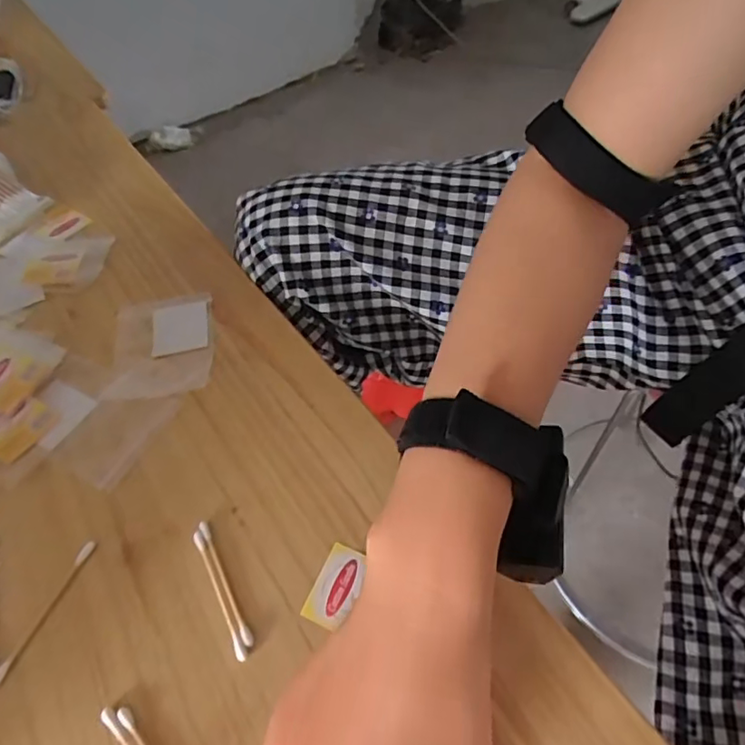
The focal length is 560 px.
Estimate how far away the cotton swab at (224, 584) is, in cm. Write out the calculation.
Edges: (200, 522), (252, 651)
Real span ≈ 7.3 cm
Span in pixels = √((252 − 200)² + (651 − 522)²) = 139 px
Distance from the camera = focal length × real span / span in pixels = 560 × 7.3 / 139 = 29.4 cm
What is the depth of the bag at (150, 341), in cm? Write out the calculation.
Edges: (115, 350), (212, 350)
Real span ≈ 7.0 cm
Span in pixels = 212 − 115 = 97 px
Distance from the camera = focal length × real span / span in pixels = 560 × 7.0 / 97 = 40.4 cm
